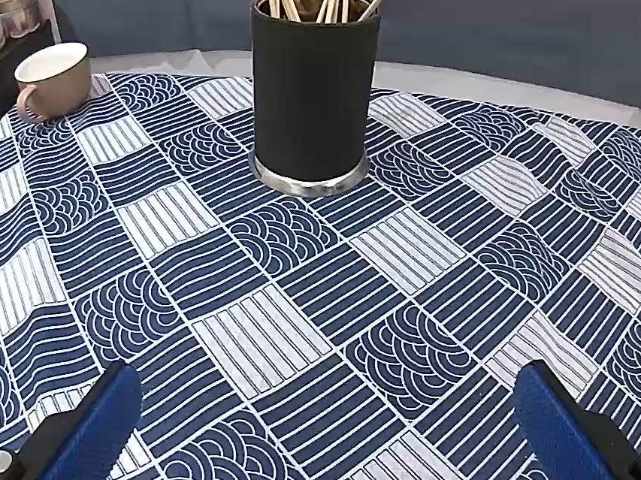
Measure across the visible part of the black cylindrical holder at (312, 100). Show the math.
Actual span ≈ 9.8 cm
Edge pixels: (254, 93), (370, 93)
Span in pixels = 370 - 254 = 116 px
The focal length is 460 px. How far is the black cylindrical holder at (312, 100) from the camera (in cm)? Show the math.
Distance from the camera = focal length * actual span / span in pixels = 460 * 9.8 / 116 = 38.9 cm
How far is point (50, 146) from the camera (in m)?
0.46
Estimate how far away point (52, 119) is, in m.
0.50
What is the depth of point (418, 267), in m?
0.37
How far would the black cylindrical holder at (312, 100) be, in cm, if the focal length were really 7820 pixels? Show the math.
Distance from the camera = focal length * actual span / span in pixels = 7820 * 9.8 / 116 = 660.7 cm
